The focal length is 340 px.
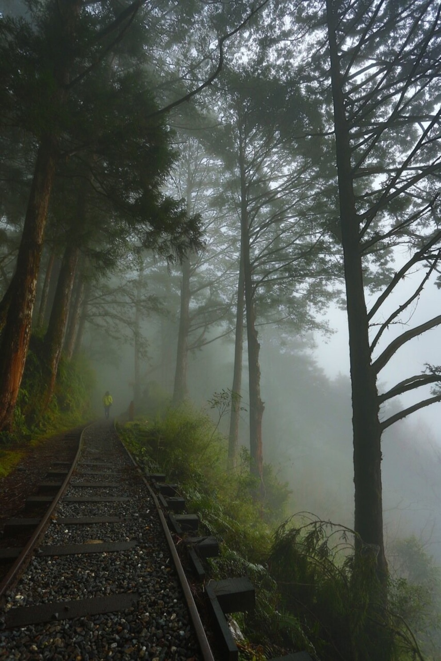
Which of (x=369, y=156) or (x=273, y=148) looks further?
(x=273, y=148)

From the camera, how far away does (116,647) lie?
214 cm

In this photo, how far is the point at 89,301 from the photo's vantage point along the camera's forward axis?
66.4 feet

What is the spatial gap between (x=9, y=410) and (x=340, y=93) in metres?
9.66

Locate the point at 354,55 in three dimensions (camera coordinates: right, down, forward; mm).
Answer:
(2395, -4933, 6152)

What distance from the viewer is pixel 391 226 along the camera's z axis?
9.84m

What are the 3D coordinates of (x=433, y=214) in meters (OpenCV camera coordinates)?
(4.75, -2.60, 7.65)

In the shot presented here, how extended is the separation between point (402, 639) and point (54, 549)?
4.09 meters

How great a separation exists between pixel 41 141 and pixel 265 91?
6465mm

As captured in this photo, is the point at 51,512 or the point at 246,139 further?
the point at 246,139

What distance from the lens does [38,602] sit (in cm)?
248

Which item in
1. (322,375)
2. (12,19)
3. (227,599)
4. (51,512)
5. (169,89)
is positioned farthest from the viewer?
(322,375)

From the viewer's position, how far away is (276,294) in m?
14.5

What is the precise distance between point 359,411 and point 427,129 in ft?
14.4

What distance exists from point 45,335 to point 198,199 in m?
14.8

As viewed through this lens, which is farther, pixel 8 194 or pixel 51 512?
pixel 8 194

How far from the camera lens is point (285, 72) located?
9680 mm

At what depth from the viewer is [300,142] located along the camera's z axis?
34.3ft

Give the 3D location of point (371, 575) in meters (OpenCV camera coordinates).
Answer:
(1.85, 3.00, 4.20)

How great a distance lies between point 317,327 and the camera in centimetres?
1731

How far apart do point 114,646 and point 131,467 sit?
4547 mm

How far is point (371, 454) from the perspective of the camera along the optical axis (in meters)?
5.51

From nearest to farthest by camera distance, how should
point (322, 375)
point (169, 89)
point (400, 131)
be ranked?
point (400, 131) < point (169, 89) < point (322, 375)
